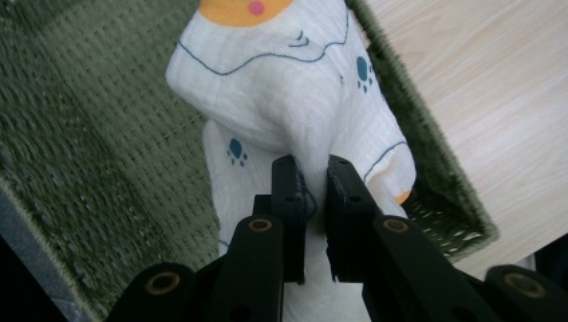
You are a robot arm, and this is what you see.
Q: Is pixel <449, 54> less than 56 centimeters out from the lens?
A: Yes.
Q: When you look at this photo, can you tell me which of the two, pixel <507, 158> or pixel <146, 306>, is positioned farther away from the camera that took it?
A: Pixel <507, 158>.
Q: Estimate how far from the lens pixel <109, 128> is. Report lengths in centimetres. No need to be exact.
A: Approx. 30 centimeters.
